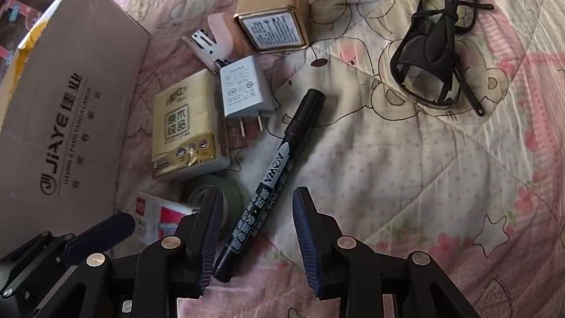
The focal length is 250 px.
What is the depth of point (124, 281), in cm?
6.3
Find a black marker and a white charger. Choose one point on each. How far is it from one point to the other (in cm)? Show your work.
Black marker: at (297, 133), depth ≈ 15.3 cm
White charger: at (244, 86), depth ≈ 17.1 cm
Offset in the image plane ≈ 4.5 cm
Depth offset = 17.1 − 15.3 = 1.8 cm
Distance = √(offset in the image plane² + depth offset²) = √(4.5² + 1.8²) = 4.8 cm
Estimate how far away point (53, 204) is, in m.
0.155
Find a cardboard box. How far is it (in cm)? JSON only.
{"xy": [63, 100], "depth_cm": 17.4}
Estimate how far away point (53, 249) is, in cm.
10.6
